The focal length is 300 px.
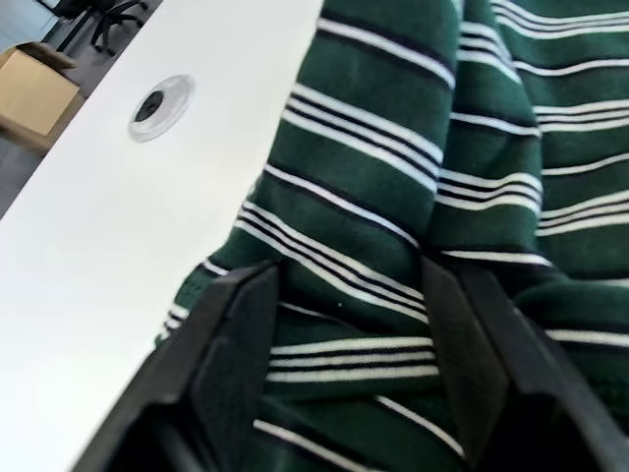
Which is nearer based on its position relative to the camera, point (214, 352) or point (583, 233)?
point (214, 352)

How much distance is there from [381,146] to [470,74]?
1.58 inches

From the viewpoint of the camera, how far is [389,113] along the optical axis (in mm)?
91

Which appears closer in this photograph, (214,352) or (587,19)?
(214,352)

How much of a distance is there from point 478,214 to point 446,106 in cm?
3.4

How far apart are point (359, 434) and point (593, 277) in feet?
0.248

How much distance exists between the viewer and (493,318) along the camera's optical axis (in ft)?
0.197

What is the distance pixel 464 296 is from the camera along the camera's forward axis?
6.6 centimetres

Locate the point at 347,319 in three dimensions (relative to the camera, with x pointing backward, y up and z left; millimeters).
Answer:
(-91, -21, -6)

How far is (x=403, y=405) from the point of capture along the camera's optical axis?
8.3cm

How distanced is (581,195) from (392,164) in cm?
5.6

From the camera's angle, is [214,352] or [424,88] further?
[424,88]

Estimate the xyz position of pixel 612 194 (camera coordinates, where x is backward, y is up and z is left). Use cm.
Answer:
(-8.4, 1.7, -8.2)

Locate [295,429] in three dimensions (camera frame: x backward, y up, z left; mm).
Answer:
(-87, -52, 9)

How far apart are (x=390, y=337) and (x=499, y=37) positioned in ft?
0.349

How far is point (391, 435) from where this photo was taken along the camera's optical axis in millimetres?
81

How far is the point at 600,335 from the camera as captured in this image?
67 mm

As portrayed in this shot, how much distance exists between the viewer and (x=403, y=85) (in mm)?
89

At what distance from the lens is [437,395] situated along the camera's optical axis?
0.259ft

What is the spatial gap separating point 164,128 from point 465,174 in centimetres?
20.2

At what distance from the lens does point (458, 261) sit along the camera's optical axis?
8.0cm
